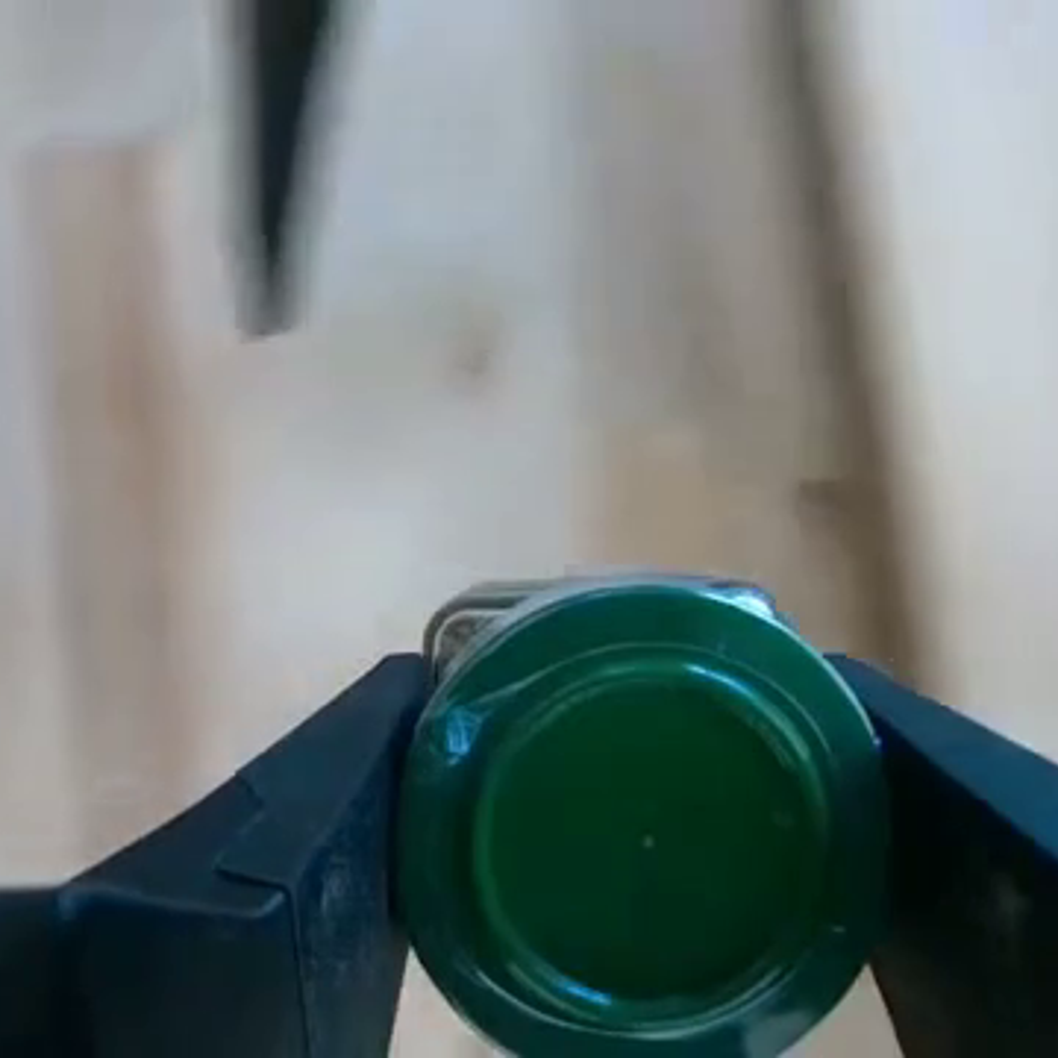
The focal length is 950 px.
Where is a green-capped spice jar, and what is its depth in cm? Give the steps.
Location: (645, 821)
Endpoints: (401, 815), (886, 815)
Span in pixels = 886 - 401 = 485 px
Physical span ~ 4.1 cm
Distance from the camera = focal length * physical span / span in pixels = 950 * 4.1 / 485 = 8.0 cm
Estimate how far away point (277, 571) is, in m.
0.246
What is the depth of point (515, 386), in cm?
25.8
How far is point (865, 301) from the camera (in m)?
0.227
